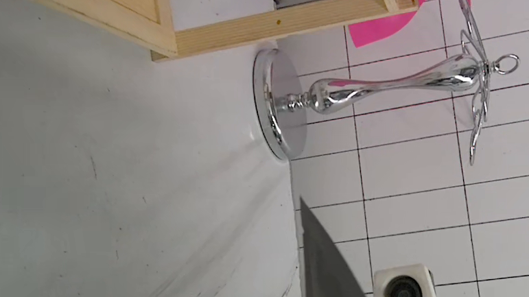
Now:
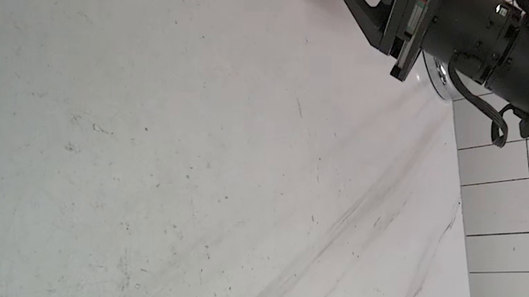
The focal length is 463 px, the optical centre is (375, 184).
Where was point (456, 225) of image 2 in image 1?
[293, 291]
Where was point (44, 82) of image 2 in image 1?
out of view
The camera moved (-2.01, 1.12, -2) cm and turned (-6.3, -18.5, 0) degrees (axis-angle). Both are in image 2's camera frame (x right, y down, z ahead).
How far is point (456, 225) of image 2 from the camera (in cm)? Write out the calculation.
Match in image 1: (293, 291)
Lens distortion: small, but non-square pixels can throw off triangulation
Estimated depth ≈ 70.3 cm
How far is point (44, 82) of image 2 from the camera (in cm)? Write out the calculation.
Match in image 1: out of view, so can't triangulate
Estimated depth ≈ 21.3 cm
